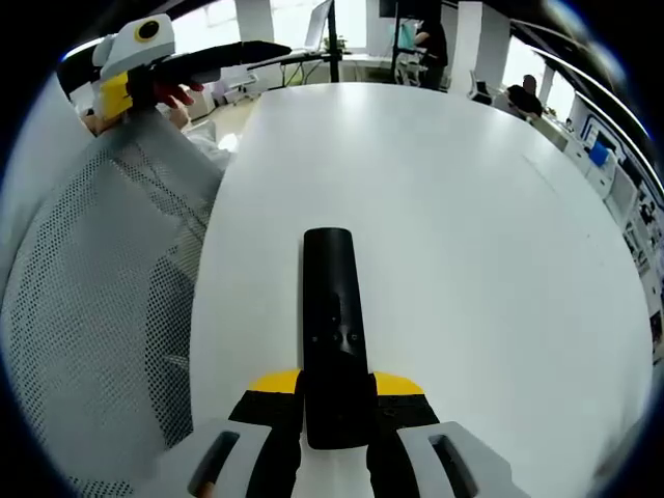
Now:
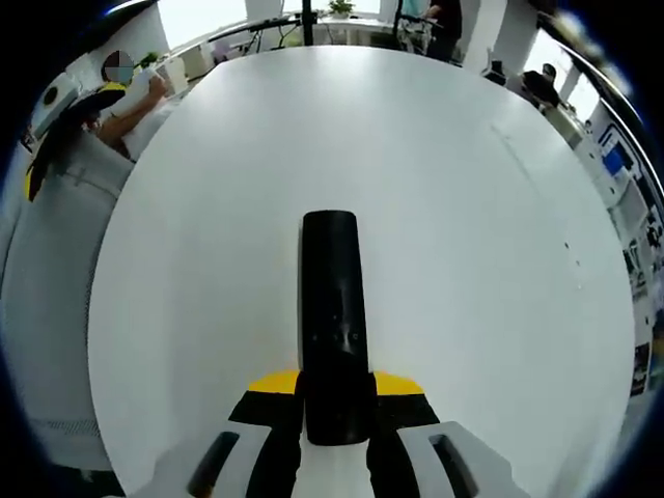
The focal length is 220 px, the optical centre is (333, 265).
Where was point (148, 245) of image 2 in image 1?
hidden
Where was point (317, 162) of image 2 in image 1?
[458, 188]
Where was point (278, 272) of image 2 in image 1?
[482, 268]
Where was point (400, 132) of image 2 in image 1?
[486, 167]
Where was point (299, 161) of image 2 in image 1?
[445, 186]
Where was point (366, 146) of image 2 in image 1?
[477, 178]
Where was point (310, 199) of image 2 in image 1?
[472, 216]
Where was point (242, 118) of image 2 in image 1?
[358, 142]
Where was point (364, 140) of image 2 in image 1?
[472, 173]
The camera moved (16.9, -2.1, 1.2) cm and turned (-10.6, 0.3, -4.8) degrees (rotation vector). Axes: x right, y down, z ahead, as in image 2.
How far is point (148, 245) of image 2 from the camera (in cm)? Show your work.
In image 1: hidden, so can't triangulate
Estimated depth ≈ 15.5 cm
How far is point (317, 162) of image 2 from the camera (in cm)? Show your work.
In image 1: (458, 188)
Lens distortion: too large to triangulate
Estimated depth ≈ 18.6 cm
